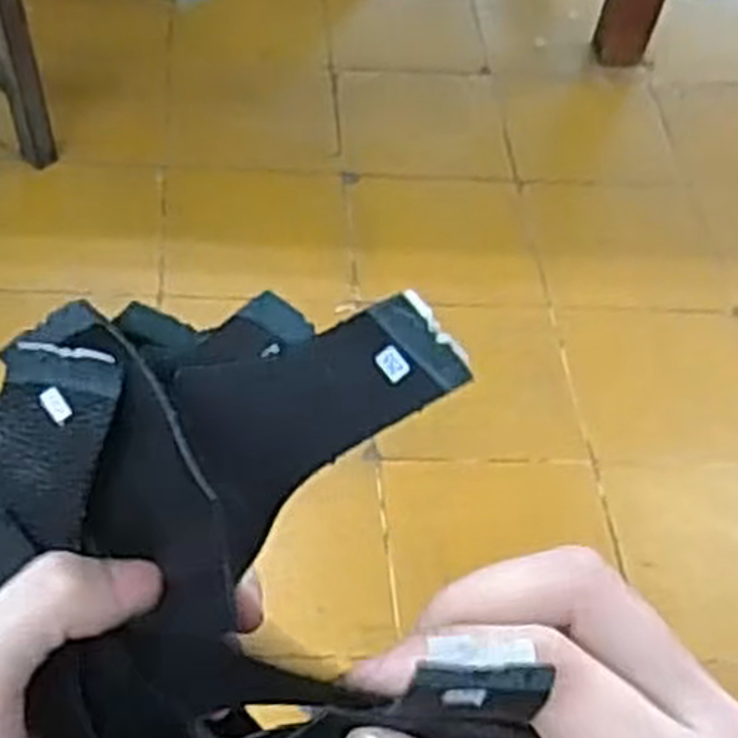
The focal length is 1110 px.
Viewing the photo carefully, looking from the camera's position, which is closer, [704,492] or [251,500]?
[251,500]

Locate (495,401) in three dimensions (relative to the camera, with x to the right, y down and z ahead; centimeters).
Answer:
(11.5, 3.2, 106.1)

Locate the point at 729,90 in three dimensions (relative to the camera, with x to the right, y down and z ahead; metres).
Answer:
(0.422, -0.328, 1.415)

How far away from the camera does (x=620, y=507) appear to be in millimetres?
999

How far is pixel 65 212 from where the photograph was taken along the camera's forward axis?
1.13 metres

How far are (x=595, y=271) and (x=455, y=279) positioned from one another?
0.15 meters

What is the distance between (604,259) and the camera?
1193 mm

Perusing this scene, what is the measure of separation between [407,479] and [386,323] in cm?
73.0

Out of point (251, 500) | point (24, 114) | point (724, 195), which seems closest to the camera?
point (251, 500)

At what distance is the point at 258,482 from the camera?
26.3cm

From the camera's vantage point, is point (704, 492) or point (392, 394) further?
point (704, 492)

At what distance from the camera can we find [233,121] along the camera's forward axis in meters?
1.24

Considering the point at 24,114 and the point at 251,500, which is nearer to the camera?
the point at 251,500

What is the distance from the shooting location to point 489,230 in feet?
3.95

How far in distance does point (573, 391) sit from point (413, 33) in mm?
551

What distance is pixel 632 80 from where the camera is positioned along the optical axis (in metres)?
1.41

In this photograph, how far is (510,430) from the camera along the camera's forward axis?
1043mm

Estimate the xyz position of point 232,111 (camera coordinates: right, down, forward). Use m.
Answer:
(-0.155, -0.287, 1.252)

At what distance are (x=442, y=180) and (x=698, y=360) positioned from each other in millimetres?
328

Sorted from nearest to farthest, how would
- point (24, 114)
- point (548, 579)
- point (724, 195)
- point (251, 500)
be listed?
1. point (548, 579)
2. point (251, 500)
3. point (24, 114)
4. point (724, 195)

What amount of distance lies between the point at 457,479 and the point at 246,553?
74.1 centimetres

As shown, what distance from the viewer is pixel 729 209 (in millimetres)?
1283

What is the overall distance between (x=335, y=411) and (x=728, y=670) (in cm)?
75.6
